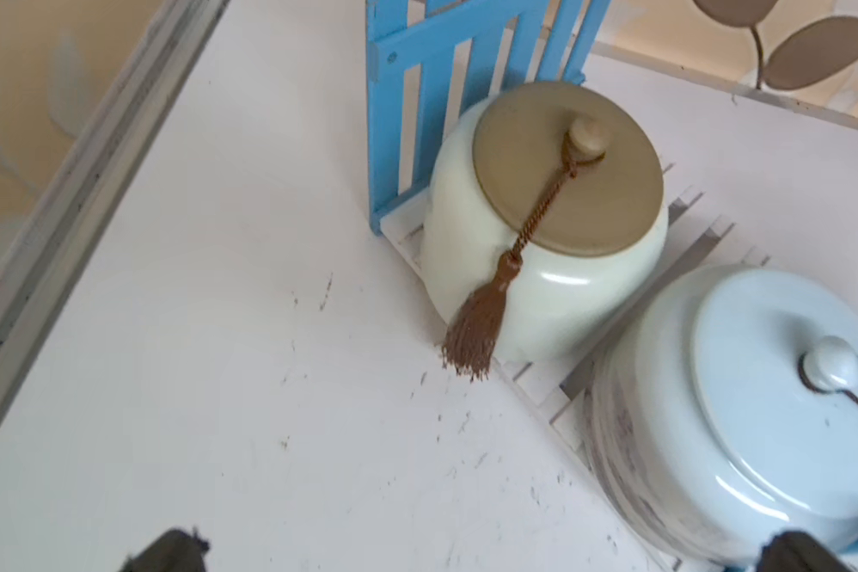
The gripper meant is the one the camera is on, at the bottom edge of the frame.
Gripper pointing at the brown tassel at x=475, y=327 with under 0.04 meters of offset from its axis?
no
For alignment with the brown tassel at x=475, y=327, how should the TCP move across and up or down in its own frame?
Move 1 centimeter left and 8 centimeters down.
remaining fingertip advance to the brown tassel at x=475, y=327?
It's 18 centimeters.
